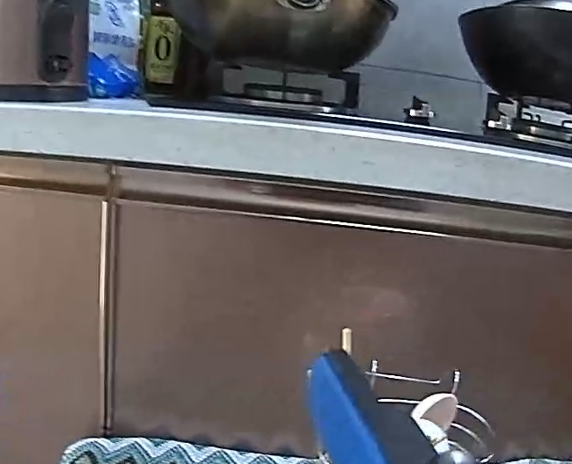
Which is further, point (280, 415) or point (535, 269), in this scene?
point (280, 415)

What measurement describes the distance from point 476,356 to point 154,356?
32.7 cm

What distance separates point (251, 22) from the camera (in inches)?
24.32

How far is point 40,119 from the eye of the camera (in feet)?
1.459

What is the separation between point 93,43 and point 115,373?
1.355 ft

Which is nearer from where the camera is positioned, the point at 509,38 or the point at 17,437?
the point at 17,437

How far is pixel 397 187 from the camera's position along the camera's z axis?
1.522 feet

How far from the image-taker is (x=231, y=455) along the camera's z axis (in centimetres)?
52.9

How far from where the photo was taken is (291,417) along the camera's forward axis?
1.767 feet

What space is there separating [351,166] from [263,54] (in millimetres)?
288

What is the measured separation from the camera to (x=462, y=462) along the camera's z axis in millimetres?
83

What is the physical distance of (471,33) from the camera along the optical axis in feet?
2.308

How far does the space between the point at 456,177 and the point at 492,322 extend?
0.154 m

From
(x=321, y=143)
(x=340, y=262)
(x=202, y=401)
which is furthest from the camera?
(x=202, y=401)

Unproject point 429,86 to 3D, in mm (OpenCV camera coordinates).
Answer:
(290, -274, 1004)

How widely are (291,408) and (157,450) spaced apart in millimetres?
145

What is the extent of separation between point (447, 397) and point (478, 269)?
0.136 m

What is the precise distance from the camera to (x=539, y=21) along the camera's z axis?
0.592 meters

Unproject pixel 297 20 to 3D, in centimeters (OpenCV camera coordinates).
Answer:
(2.2, -24.6, 60.4)

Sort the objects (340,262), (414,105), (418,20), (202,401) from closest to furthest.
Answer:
1. (340,262)
2. (202,401)
3. (414,105)
4. (418,20)

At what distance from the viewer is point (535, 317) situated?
1.669 ft

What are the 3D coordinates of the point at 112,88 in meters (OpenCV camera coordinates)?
(-0.224, -0.190, 0.666)
